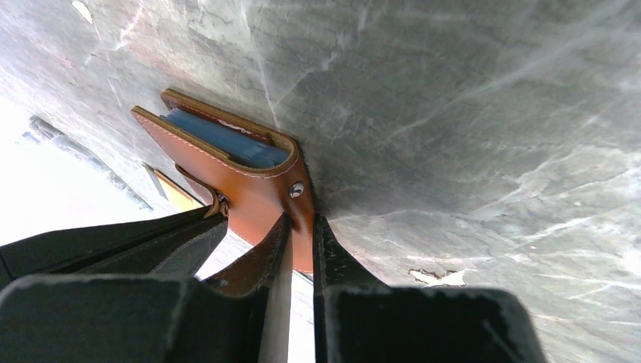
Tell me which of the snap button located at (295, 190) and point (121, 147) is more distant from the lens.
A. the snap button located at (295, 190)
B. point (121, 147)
B
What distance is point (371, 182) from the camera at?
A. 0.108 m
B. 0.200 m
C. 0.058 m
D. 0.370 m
A
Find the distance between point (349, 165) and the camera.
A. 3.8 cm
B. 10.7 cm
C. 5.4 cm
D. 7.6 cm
B
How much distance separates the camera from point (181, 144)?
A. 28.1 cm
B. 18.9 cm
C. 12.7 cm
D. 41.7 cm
C
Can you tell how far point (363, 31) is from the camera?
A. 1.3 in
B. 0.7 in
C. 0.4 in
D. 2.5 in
D
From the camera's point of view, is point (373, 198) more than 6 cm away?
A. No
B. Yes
B
